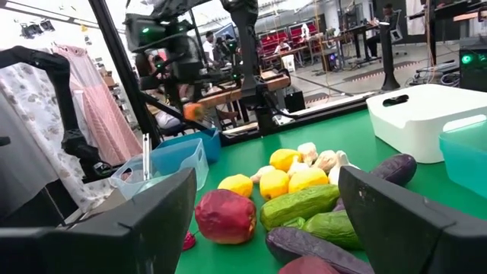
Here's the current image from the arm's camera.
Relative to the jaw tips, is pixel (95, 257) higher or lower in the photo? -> Lower.
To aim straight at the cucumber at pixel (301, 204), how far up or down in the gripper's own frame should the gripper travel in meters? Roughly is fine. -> 0.15 m down.
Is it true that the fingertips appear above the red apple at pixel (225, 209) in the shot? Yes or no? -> Yes.
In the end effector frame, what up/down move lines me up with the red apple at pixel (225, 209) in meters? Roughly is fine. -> 0.16 m down.
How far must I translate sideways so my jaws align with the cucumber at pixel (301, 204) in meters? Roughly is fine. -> 0.06 m to the right.
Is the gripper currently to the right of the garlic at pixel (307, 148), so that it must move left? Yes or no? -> No.
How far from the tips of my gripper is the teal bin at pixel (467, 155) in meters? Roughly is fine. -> Around 0.33 m.
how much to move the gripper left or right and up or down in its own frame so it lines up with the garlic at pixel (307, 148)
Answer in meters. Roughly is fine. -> 0.11 m to the right; 0.15 m down.
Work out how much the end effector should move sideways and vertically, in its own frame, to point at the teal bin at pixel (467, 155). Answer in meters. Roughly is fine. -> 0.26 m to the right; 0.08 m down.
